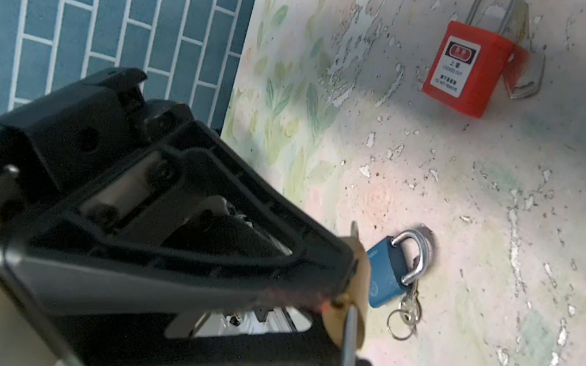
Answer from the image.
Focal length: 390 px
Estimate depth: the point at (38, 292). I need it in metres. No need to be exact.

0.11

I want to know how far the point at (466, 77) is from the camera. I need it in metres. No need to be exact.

0.21

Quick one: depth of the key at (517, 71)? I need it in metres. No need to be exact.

0.20

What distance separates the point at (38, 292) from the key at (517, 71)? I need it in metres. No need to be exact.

0.23

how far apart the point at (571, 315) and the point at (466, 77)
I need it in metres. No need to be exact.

0.13

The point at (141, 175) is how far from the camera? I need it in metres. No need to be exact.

0.13

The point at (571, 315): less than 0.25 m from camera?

Yes.

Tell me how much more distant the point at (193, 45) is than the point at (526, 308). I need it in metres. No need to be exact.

0.50

